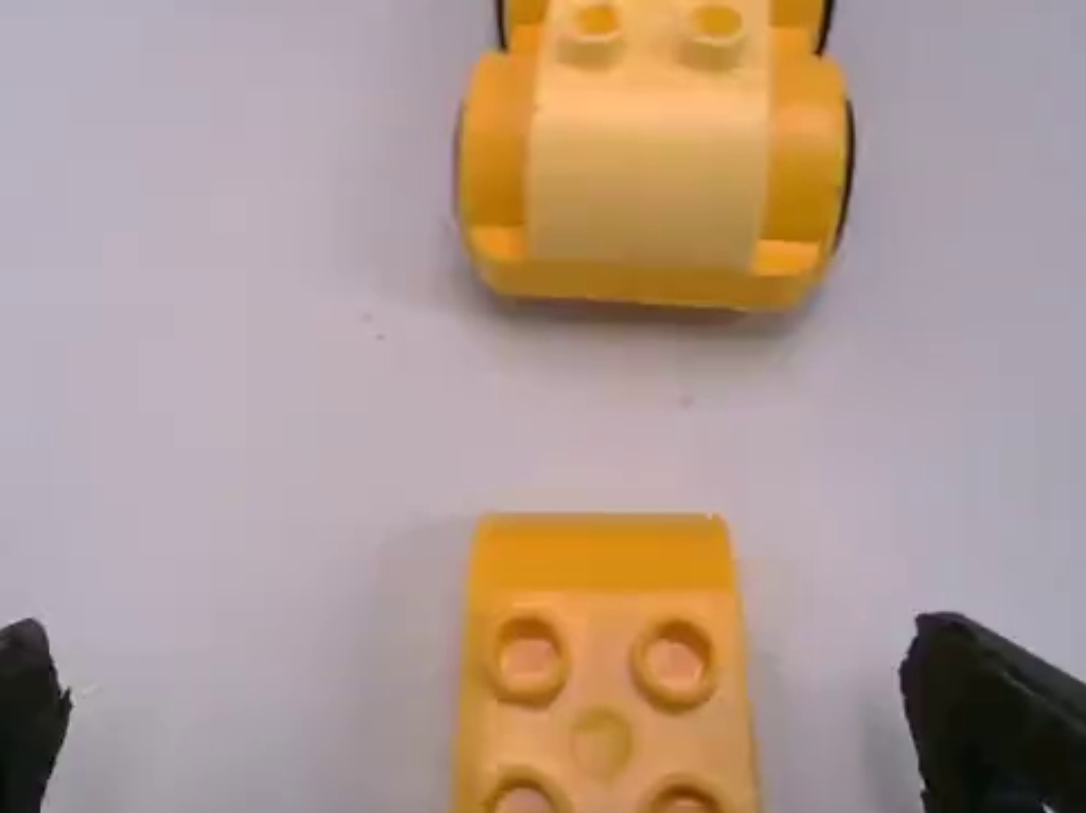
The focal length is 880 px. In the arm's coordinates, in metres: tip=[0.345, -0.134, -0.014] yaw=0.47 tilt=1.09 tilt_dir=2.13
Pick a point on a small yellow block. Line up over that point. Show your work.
Small yellow block: at (601, 693)
Going straight down, the gripper lands at: (489, 673)
Error right in the image ≈ 0.013 m
Error up in the image ≈ -0.002 m
Image right, in the arm's axes = (cos(yaw), sin(yaw)) = (cos(0.47), sin(0.47)) = (0.892, 0.453)
Image up, in the arm's axes = (-sin(yaw), cos(yaw)) = (-0.453, 0.892)
Move = error right · image right + error up · image up = 0.013 · (0.892, 0.453) + (-0.002) · (-0.453, 0.892) = (0.013, 0.004) m
Goal = tip + move = (0.345, -0.134) + (0.013, 0.004) = (0.358, -0.130) m
Distance to move = √(0.013² + 0.004²) = 0.014 m
Lined up before the move (within 0.02 m)? 0.014 < 0.02, so yes
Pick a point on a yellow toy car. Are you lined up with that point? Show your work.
Yellow toy car: at (652, 184)
Going straight down, the gripper lands at: (489, 673)
Error right in the image ≈ 0.026 m
Error up in the image ≈ 0.062 m
Image right, in the arm's axes = (cos(yaw), sin(yaw)) = (cos(0.47), sin(0.47)) = (0.892, 0.453)
Image up, in the arm's axes = (-sin(yaw), cos(yaw)) = (-0.453, 0.892)
Move = error right · image right + error up · image up = 0.026 · (0.892, 0.453) + 0.062 · (-0.453, 0.892) = (-0.005, 0.067) m
Goal = tip + move = (0.345, -0.134) + (-0.005, 0.067) = (0.340, -0.067) m
Distance to move = √((-0.005)² + 0.067²) = 0.067 m
Lined up (within 0.02 m)? 0.067 ≥ 0.02, so no
